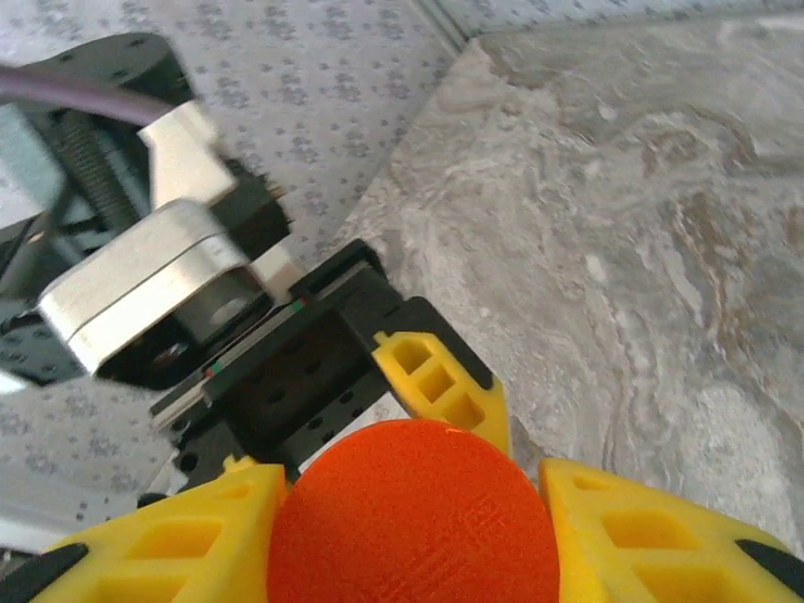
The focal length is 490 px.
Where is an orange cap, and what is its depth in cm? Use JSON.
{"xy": [411, 511], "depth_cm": 7.5}
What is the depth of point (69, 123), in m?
0.155
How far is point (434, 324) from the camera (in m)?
0.159
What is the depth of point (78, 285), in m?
0.105
